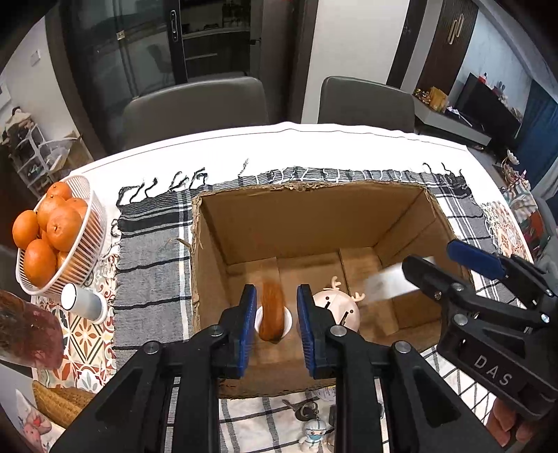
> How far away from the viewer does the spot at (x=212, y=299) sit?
Roughly 15.7 cm.
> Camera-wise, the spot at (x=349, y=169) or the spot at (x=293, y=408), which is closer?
The spot at (x=293, y=408).
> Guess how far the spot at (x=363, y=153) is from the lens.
Roughly 44.0 cm.
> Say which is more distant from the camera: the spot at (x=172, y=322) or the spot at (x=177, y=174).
The spot at (x=177, y=174).
